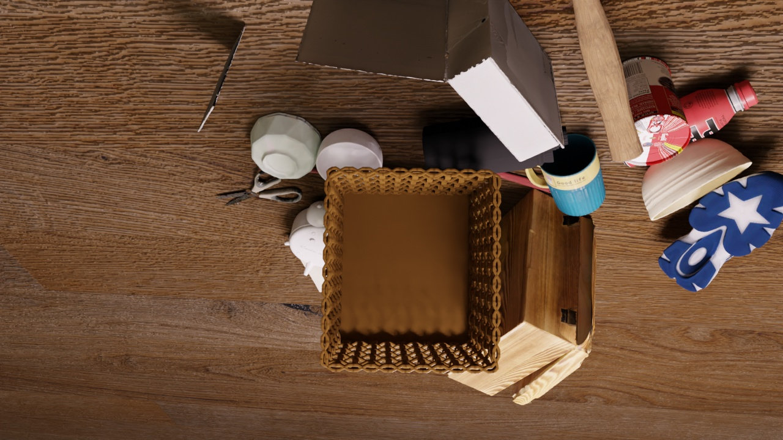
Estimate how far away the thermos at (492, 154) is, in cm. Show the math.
Edge pixels: (421, 139), (556, 148)
Actual size across the line of sight ~ 19.6 cm
Size in pixels = sqrt((556 - 421)**2 + (148 - 139)**2) = 135 px
Focal length ~ 560 px
Distance = focal length * actual size / size in pixels = 560 * 19.6 / 135 = 81.3 cm
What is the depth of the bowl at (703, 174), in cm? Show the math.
Edge pixels: (645, 207), (741, 153)
Actual size across the line of sight ~ 16.2 cm
Size in pixels = sqrt((741 - 645)**2 + (207 - 153)**2) = 110 px
Distance = focal length * actual size / size in pixels = 560 * 16.2 / 110 = 82.5 cm
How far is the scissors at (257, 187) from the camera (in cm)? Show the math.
Edge pixels: (216, 195), (302, 192)
Actual size across the line of sight ~ 15.2 cm
Size in pixels = sqrt((302 - 216)**2 + (195 - 192)**2) = 86 px
Distance = focal length * actual size / size in pixels = 560 * 15.2 / 86 = 99.0 cm
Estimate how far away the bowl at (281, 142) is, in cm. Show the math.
Edge pixels: (250, 141), (321, 141)
Actual size across the line of sight ~ 11.2 cm
Size in pixels = 321 - 250 = 71 px
Distance = focal length * actual size / size in pixels = 560 * 11.2 / 71 = 88.3 cm
